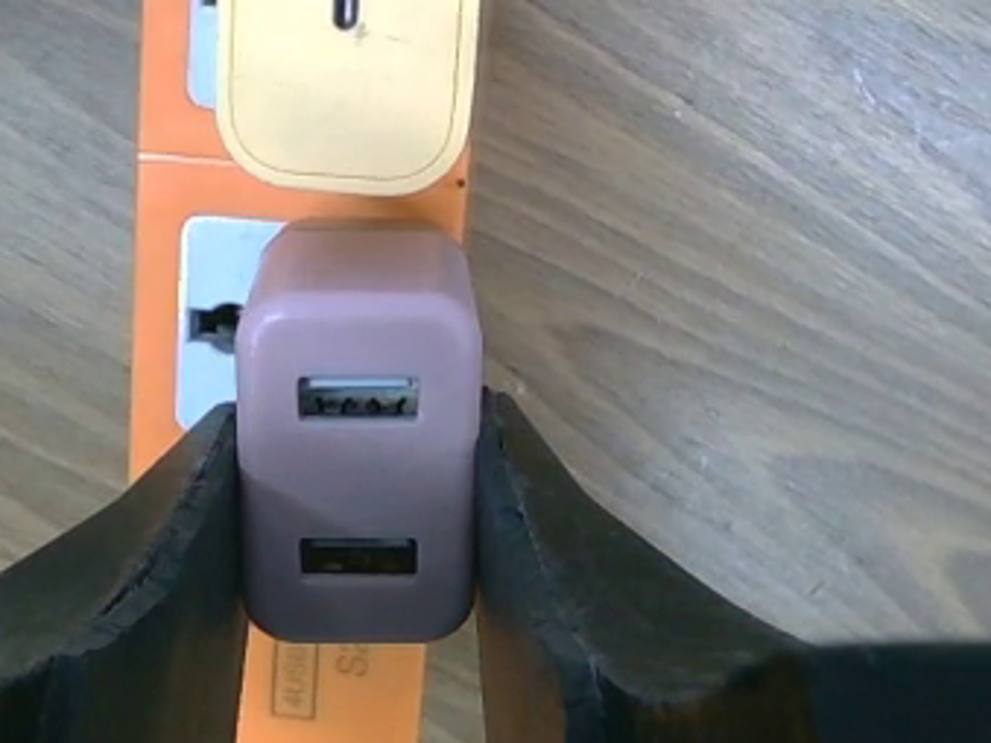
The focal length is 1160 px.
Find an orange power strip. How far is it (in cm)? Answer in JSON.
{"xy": [331, 709], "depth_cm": 17.6}
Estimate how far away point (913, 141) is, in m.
0.186
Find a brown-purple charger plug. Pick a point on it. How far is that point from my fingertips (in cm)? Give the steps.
Where the fingertips would meet: at (365, 427), depth: about 14.9 cm
Brown-purple charger plug: at (358, 329), depth: about 12.0 cm
Ahead = object depth - fingertip depth = 12.0 - 14.9 = -2.9 cm
Right of the fingertips: about 0.0 cm
Down from the fingertips: about -1.4 cm
Straight-line distance = sqrt(ahead^2 + right^2 + down^2) = sqrt((-2.9)^2 + 0.0^2 + (-1.4)^2) = 3.2 cm
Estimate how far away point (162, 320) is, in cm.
17.0
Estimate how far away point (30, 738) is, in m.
0.061
